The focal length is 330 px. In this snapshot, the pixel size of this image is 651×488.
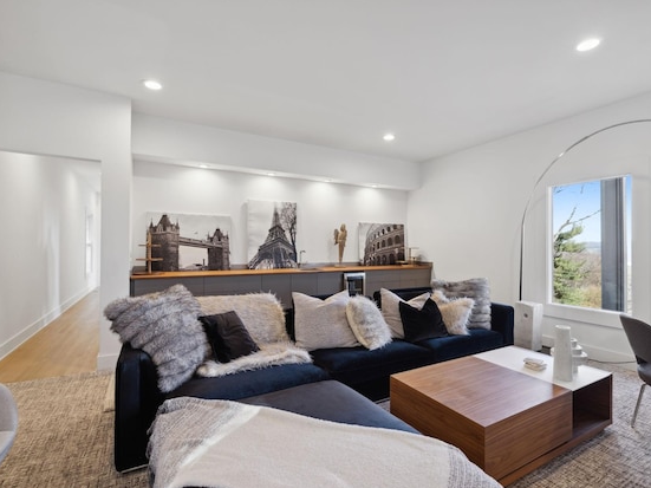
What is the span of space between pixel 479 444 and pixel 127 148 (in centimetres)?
397

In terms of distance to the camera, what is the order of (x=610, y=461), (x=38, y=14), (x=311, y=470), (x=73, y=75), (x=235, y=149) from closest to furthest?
(x=311, y=470) < (x=610, y=461) < (x=38, y=14) < (x=73, y=75) < (x=235, y=149)

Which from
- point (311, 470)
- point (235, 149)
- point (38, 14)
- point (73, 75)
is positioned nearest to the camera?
point (311, 470)

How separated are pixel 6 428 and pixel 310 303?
191cm

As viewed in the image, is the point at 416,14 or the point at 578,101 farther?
the point at 578,101

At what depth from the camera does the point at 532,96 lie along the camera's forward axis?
3.39m

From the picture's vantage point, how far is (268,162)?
188 inches

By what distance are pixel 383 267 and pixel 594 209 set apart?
9.53 ft

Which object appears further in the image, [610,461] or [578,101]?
[578,101]

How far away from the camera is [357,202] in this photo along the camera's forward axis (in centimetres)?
592

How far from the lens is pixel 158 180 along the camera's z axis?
4.49 m

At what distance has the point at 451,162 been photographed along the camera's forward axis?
5495 mm

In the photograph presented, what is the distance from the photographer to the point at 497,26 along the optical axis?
2.33 m

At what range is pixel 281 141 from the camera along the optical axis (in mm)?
4872

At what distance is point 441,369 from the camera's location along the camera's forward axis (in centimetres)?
232

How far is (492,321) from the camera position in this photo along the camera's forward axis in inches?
136

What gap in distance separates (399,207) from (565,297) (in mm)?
3092

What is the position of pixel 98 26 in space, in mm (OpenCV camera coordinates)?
(-1624, -1559, 2430)

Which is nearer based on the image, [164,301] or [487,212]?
[164,301]

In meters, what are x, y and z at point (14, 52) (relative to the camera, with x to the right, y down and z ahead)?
(-2.53, -1.56, 2.78)

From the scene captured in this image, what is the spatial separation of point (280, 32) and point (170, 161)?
2.57m

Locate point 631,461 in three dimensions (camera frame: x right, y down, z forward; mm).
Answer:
(1790, 1271, 1886)

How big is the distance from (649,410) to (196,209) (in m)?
5.13
